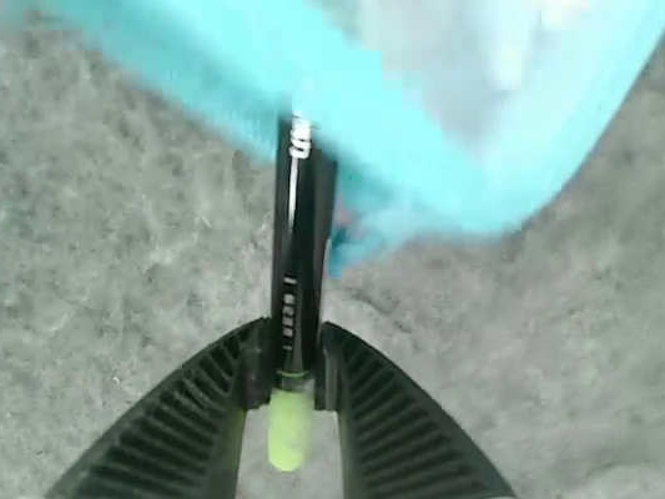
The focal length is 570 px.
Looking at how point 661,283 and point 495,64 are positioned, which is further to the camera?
point 661,283

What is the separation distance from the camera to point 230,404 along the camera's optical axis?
10.6 centimetres

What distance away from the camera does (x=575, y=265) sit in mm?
198

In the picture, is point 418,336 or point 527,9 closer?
point 527,9

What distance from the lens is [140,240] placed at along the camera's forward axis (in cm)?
19.1

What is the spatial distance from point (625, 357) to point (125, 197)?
189 mm

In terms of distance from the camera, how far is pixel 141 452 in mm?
89

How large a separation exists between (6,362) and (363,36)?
0.175 metres

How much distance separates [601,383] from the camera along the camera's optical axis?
0.220 m

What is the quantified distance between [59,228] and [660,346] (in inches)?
8.60

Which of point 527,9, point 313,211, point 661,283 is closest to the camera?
point 313,211

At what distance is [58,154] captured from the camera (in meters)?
0.178

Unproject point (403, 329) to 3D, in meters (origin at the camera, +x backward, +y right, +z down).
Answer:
(-0.208, 0.026, 0.029)

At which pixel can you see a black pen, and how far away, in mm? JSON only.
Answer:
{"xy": [301, 238], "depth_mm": 118}

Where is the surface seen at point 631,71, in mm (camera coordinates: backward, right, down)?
(-172, 89, -53)

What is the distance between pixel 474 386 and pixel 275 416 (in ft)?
0.358

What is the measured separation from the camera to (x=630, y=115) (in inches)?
6.97

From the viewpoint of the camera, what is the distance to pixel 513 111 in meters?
0.174
